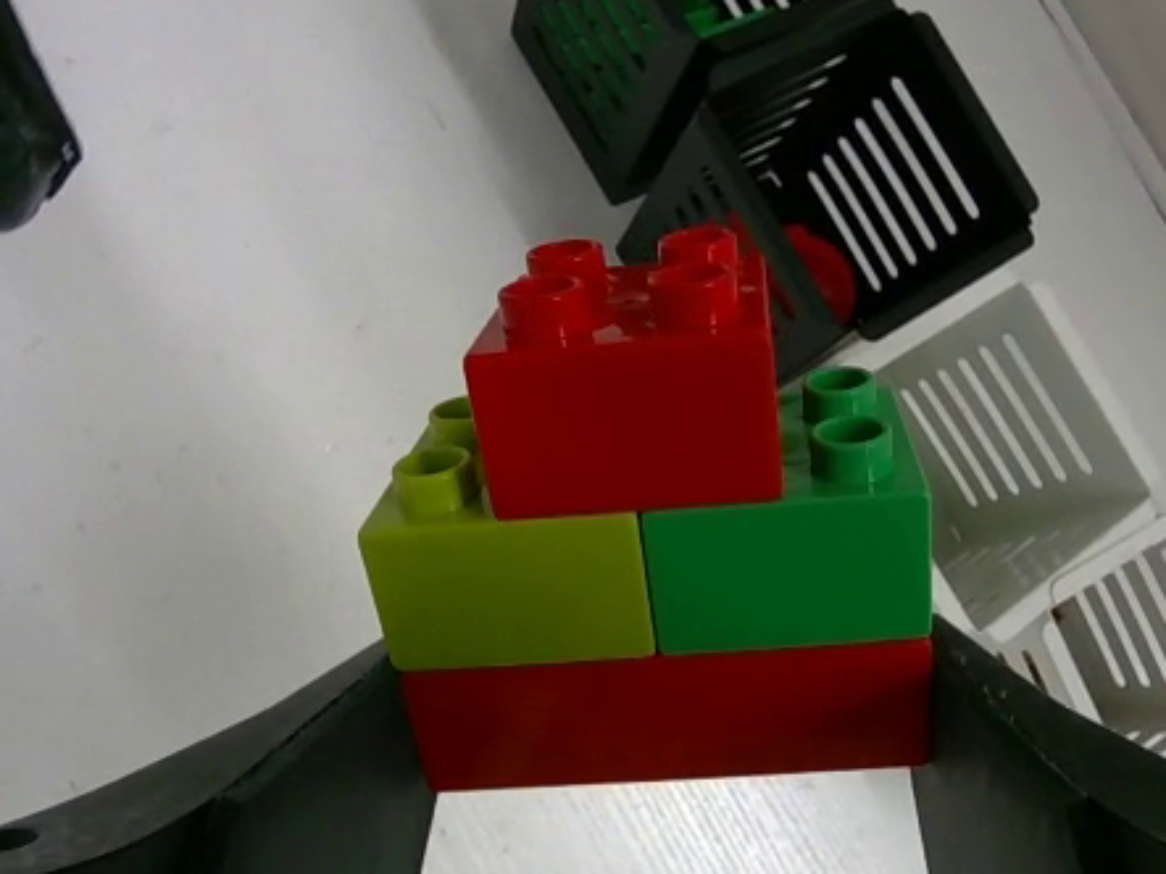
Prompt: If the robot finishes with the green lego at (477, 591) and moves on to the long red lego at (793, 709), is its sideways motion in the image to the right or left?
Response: right

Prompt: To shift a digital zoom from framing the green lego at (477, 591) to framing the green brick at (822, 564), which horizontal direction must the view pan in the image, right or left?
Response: right

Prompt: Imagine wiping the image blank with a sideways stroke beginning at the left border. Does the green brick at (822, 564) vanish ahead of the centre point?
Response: no

